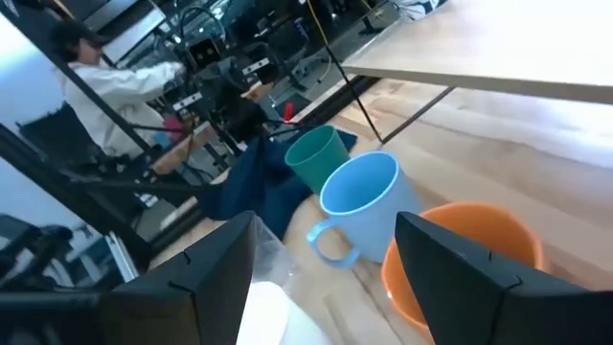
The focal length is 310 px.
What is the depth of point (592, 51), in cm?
16.8
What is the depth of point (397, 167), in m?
0.285
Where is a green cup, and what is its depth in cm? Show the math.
Pixel: (313, 164)
Opposite edges: (299, 175), (339, 137)
Size in pixels = sqrt((339 - 299)^2 + (175 - 137)^2) = 55 px
Real size: about 7.0 cm
Distance from the camera = focal length * real size / size in pixels = 310 * 7.0 / 55 = 39.5 cm
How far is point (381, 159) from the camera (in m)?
0.322
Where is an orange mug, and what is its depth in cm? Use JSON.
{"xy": [469, 218], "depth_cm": 20.4}
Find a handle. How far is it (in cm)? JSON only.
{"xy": [343, 263], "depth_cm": 32.6}
